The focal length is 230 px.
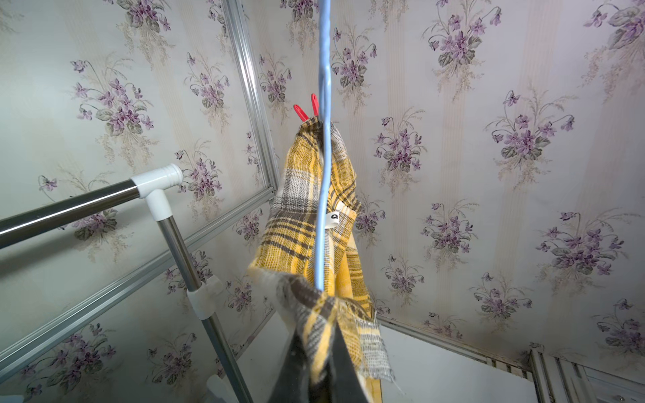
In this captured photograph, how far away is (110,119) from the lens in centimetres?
43.4

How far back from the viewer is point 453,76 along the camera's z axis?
0.449m

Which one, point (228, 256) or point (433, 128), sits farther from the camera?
point (228, 256)

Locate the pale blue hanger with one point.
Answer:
[325,52]

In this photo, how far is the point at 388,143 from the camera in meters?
0.561

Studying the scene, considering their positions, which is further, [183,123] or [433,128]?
[183,123]

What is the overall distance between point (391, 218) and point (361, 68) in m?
0.369

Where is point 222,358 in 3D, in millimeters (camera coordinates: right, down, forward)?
(-165, 256, 388)

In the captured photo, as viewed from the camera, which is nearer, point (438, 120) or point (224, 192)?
point (438, 120)

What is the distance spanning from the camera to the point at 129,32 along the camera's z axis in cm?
45.0

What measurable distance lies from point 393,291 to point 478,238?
300mm

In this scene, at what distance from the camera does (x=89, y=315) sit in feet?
1.261

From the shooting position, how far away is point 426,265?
633 mm

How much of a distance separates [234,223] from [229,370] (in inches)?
13.27

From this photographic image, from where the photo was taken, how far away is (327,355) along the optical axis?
0.225 feet

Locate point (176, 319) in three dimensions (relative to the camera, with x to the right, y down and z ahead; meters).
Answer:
(-0.349, 0.279, 0.554)

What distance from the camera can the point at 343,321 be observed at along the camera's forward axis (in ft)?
0.340

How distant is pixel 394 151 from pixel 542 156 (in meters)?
0.272
